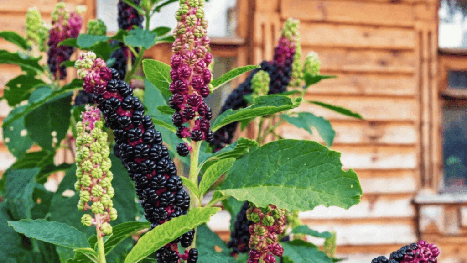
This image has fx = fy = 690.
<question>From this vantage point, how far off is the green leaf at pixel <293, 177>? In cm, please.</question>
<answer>It's roughly 50.2 cm from the lens.</answer>
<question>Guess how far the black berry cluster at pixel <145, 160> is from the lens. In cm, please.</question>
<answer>Roughly 47.5 cm.</answer>
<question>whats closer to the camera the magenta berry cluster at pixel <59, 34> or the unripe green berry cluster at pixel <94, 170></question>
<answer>The unripe green berry cluster, I think.</answer>
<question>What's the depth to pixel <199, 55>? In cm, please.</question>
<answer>Its depth is about 50.1 cm.</answer>
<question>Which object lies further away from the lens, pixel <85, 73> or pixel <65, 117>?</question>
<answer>Pixel <65, 117>, by depth.</answer>
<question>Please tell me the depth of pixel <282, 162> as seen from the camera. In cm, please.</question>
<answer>Roughly 51.4 cm.</answer>
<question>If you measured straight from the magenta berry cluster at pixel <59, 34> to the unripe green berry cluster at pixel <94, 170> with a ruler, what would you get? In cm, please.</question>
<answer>Around 50.6 cm.</answer>
